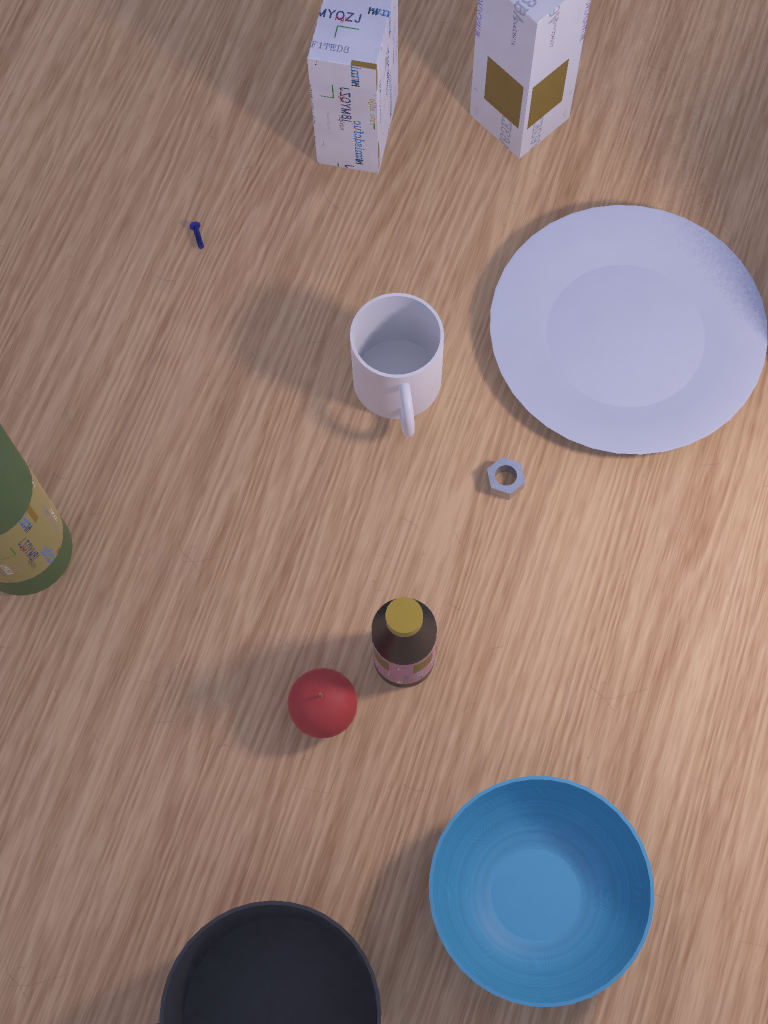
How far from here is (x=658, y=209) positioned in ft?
4.737

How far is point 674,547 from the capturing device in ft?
4.435

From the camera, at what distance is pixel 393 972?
1.230 m

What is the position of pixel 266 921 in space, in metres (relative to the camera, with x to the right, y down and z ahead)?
(-0.099, 0.344, 1.241)

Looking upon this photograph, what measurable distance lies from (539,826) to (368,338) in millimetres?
476

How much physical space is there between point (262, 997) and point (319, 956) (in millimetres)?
57

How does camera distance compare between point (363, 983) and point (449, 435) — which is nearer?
point (363, 983)

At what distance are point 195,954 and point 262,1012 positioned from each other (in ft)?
0.265

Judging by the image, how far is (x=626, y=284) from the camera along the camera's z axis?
1.438m

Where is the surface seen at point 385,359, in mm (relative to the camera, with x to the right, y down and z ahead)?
(1, -146, 1414)

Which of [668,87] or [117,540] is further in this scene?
[668,87]

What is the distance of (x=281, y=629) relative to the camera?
4.364ft

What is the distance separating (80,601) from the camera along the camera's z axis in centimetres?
134.1

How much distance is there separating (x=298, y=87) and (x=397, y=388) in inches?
15.41

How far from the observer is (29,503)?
1.208 meters

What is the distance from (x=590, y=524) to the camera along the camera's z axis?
1.360m
